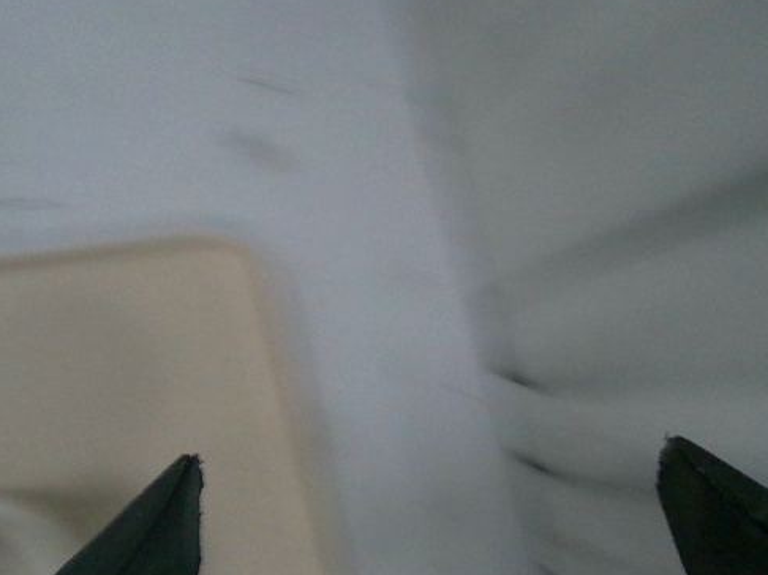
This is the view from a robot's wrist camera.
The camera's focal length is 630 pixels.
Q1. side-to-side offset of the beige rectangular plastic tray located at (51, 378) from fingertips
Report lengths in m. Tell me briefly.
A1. Estimate: 0.156 meters left.

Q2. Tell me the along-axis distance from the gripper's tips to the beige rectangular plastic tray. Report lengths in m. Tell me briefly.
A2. Estimated 0.175 meters.

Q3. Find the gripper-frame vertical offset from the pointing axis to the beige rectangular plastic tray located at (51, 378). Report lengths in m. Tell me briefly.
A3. Go 0.110 meters down.

